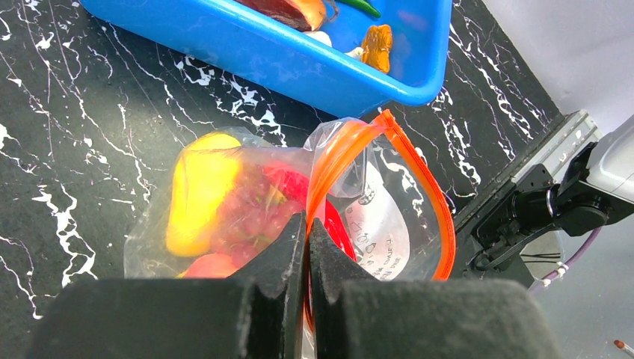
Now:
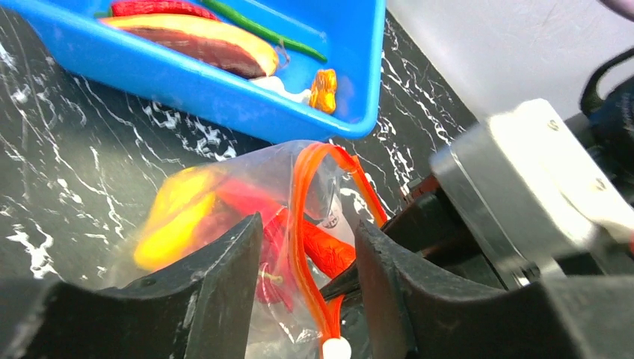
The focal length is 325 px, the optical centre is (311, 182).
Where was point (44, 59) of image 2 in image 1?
[70, 4]
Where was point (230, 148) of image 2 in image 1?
[268, 112]
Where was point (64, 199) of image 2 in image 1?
[91, 160]
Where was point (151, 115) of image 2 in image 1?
[183, 71]
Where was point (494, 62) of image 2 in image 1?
[579, 22]
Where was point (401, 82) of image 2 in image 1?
[462, 45]
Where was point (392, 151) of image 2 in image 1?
[447, 124]
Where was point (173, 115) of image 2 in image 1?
[208, 72]
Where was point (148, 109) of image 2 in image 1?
[180, 65]
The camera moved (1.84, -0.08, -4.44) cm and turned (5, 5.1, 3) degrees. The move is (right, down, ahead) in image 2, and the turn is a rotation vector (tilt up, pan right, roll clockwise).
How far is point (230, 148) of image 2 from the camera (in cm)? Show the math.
Match in image 1: (268, 112)
Lens distortion: small
Corrected for the turn = (268, 112) rotated by (-5, -5.1, -3) degrees = (236, 143)
Shift in x = 236 - 230 = 6 px, too small to triangulate
Depth ≈ 42.3 cm
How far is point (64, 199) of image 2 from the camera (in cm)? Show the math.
Match in image 1: (91, 160)
Lens distortion: small
Corrected for the turn = (91, 160) rotated by (-5, -5.1, -3) degrees = (46, 201)
Shift in x = 46 - 64 = -18 px
Pixels from centre = 46 - 311 = -265 px
Depth = (focal length * move right - pixels from centre * move ahead) / shift = (325 * 1.84 - (-265) * (-4.44)) / (-18) = (598 - 1176.6) / (-18) = -578.6 / (-18) = 32.1 cm
